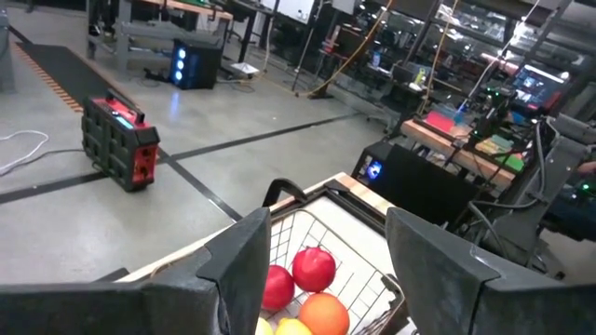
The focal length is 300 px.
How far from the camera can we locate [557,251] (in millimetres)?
3010

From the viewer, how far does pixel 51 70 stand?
2620 millimetres

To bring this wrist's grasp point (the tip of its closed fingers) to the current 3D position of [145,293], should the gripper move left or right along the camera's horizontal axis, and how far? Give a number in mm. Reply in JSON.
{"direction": "left", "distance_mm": 29}

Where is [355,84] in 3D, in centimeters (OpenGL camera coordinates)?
(96.3, 153.9, -537.0)

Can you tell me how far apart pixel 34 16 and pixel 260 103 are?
9.272 feet

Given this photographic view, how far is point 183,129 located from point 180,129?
36 millimetres

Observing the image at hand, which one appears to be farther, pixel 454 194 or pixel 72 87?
pixel 72 87

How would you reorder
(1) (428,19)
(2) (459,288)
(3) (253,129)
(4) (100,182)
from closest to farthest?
(2) (459,288) → (4) (100,182) → (3) (253,129) → (1) (428,19)

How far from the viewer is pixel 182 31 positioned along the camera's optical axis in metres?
3.338

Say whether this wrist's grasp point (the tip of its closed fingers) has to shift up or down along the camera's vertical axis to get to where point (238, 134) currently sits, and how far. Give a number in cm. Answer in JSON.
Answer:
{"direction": "up", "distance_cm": 37.4}

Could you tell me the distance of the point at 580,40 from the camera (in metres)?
3.711

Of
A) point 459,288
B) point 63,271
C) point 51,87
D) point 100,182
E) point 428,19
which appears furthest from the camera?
point 428,19

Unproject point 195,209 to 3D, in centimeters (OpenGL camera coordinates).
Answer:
(-65.3, -24.2, -185.2)

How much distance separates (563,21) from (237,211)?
15.673ft

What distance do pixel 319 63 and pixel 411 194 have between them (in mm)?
3792

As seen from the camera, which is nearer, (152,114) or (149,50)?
(152,114)

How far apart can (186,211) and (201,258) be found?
1.879 m

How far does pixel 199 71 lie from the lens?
11.358ft

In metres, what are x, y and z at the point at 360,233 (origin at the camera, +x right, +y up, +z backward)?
(0.149, -0.156, -0.752)

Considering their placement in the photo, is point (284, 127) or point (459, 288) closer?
point (459, 288)

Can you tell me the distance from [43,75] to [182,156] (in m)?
1.442

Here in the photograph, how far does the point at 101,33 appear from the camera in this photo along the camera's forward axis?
306.9cm

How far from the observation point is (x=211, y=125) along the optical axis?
2916 mm

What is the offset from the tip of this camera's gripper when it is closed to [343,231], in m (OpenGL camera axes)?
(0.091, -0.128, -0.620)

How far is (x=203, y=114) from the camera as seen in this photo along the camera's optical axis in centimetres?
304.9

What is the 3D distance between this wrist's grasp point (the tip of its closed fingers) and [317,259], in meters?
0.373

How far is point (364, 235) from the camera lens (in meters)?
0.745
